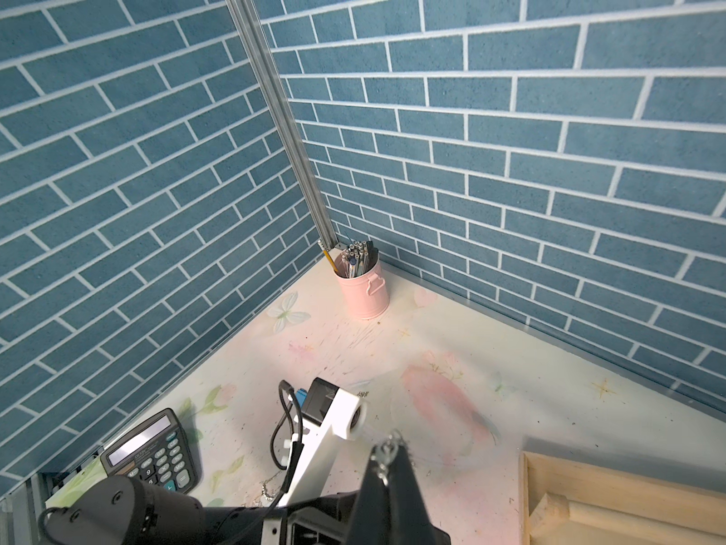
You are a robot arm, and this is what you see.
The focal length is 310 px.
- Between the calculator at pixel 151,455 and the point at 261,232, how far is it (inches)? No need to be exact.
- ~18 in
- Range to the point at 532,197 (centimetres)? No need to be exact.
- 41 cm from the camera.
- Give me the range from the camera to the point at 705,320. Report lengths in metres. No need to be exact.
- About 0.35 m from the camera.
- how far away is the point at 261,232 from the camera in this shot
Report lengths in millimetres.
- The camera is 755 mm from the point at 261,232.
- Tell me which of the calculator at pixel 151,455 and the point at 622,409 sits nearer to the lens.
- The point at 622,409 sits closer.
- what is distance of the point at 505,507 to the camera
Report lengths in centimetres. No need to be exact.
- Around 38 cm.
